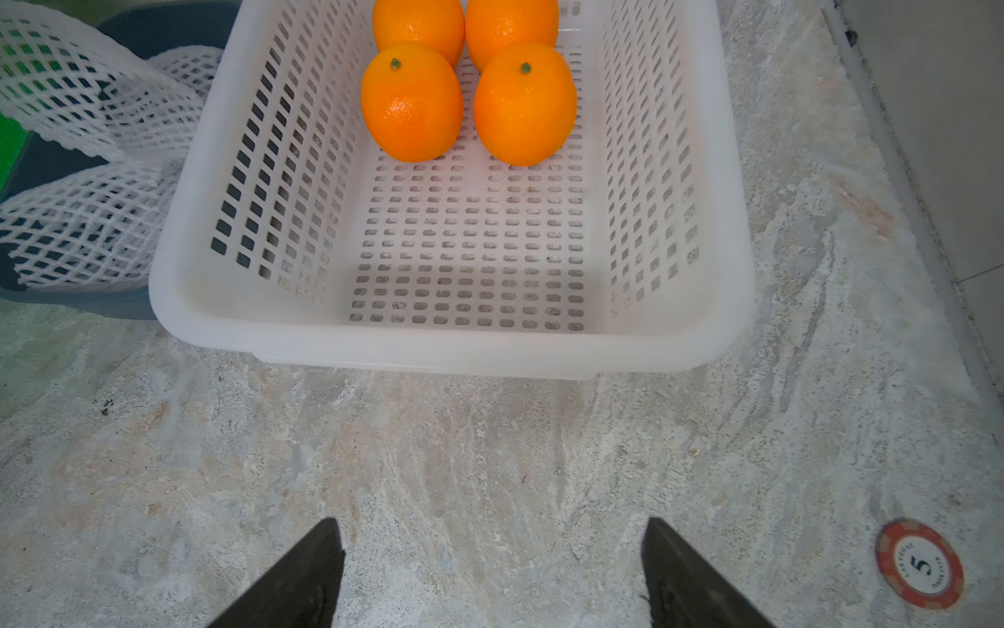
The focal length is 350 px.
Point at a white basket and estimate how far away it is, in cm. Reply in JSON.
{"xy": [451, 347], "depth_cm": 14.8}
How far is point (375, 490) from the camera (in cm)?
23.3
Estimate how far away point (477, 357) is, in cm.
14.7
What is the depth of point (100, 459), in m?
0.256
